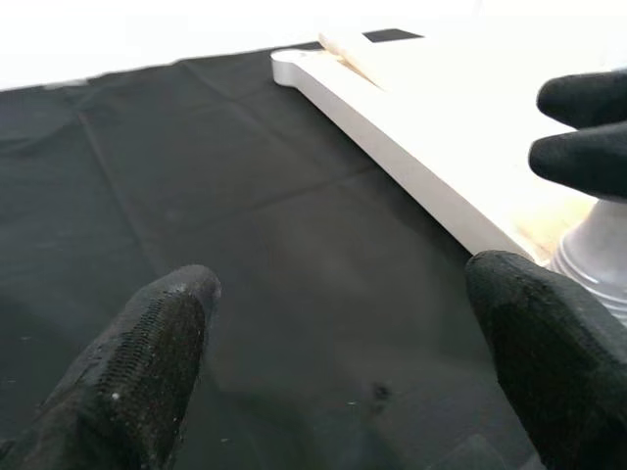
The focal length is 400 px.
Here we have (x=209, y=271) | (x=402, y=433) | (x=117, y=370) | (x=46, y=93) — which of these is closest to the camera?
(x=117, y=370)

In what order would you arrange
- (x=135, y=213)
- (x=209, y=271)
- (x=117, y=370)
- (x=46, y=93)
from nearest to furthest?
(x=117, y=370) → (x=209, y=271) → (x=135, y=213) → (x=46, y=93)

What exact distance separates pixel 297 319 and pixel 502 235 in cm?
14.3

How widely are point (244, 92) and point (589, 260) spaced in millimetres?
429

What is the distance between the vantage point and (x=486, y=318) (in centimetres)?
8.7

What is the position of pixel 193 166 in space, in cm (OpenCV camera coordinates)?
(-11.3, -6.1, 37.4)

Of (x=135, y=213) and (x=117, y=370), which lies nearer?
(x=117, y=370)

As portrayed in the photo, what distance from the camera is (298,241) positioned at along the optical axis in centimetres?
30.2

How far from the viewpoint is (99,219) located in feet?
1.03

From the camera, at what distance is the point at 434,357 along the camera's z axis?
0.23 metres

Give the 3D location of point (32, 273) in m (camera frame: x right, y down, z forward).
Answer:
(-0.190, 0.028, 0.270)

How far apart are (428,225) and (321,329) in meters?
0.13

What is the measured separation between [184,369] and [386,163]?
31.8 centimetres

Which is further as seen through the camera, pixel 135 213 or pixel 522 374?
pixel 135 213

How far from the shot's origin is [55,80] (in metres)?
0.55

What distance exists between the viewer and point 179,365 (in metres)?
0.07

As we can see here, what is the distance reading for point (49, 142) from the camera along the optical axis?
0.41 metres

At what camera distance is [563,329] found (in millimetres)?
66

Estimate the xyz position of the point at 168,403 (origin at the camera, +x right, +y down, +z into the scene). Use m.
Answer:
(-0.026, 0.030, 0.071)

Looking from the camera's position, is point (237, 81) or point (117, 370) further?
point (237, 81)

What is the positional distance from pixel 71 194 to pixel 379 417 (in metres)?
0.30

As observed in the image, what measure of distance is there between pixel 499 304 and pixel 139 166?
0.36m

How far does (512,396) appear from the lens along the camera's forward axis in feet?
0.26
